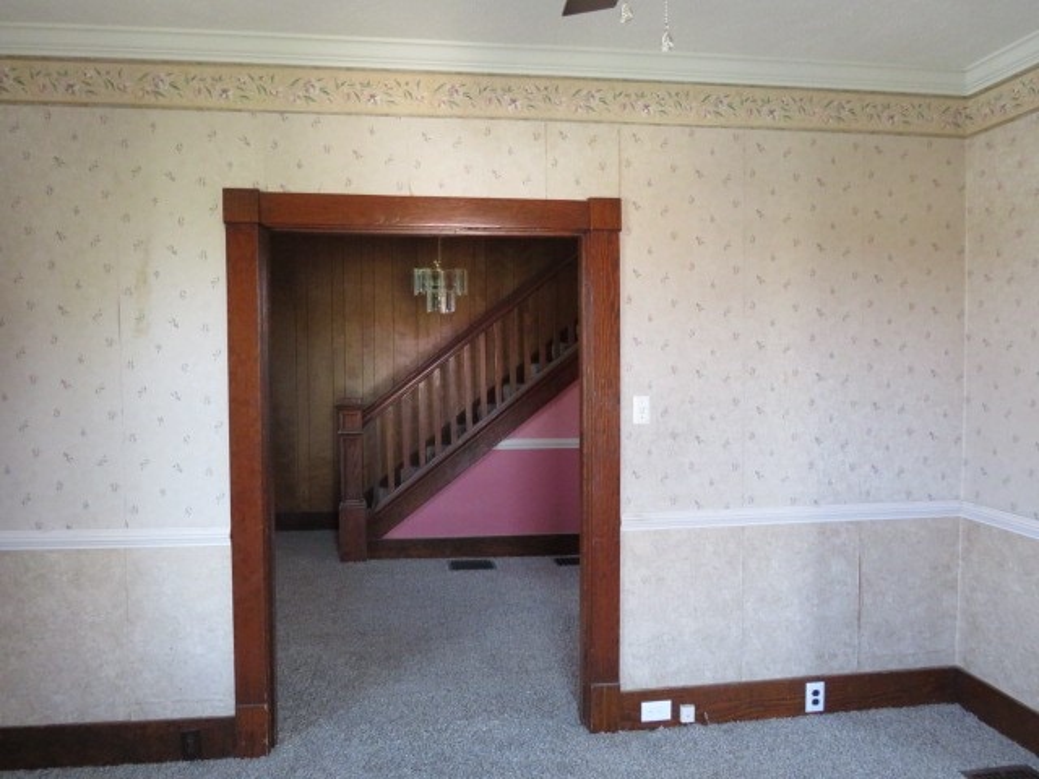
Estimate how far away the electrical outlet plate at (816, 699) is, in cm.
343.8
